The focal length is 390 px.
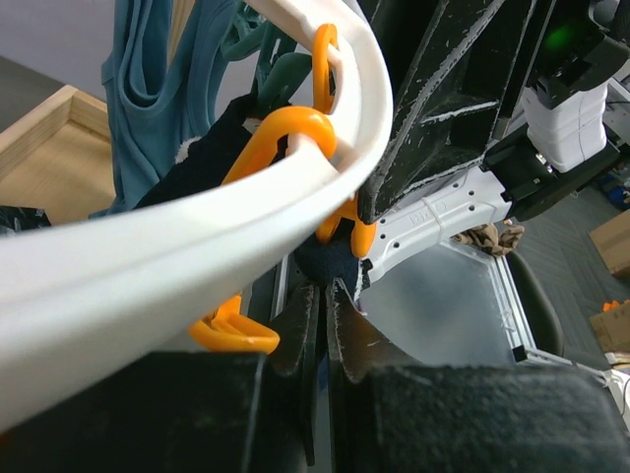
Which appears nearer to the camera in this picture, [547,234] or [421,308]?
[421,308]

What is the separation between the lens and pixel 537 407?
3.1 centimetres

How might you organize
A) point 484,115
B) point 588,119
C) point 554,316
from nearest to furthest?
point 484,115 < point 588,119 < point 554,316

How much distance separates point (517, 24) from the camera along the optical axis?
5.22 inches

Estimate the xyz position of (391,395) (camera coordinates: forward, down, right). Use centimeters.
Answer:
(3.2, 1.3, 0.6)

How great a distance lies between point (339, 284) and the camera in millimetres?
133

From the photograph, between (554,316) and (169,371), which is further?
(554,316)

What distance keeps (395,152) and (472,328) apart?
72.4 centimetres

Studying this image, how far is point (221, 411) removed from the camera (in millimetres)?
31

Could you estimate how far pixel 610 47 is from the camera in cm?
22.6

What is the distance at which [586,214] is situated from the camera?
13.510 ft

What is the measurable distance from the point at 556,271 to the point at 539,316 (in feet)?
8.06

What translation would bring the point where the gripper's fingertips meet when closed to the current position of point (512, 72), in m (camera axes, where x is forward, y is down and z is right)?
(0.004, -0.086, 0.077)

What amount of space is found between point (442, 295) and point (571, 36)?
596 millimetres

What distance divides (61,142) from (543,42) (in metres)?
0.57

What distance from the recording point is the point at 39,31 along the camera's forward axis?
1.892ft

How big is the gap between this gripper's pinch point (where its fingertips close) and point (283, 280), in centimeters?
44.2

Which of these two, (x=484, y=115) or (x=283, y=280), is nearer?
(x=484, y=115)

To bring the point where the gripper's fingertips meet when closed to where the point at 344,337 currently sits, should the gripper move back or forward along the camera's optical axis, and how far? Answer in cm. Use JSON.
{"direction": "back", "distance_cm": 6.1}

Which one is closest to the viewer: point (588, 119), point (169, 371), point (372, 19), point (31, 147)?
point (169, 371)

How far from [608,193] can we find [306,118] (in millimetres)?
5908

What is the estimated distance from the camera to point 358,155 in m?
0.08

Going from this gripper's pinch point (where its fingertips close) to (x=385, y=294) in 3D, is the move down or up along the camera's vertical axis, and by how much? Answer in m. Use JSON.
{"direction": "down", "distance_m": 0.082}

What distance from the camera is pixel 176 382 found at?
0.03 metres

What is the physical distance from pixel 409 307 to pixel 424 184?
1.900ft

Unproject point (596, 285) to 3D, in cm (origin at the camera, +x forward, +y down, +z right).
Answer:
(319.0, 40.3, 231.5)

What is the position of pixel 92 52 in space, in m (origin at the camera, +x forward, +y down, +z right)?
(0.599, -0.290, -0.360)
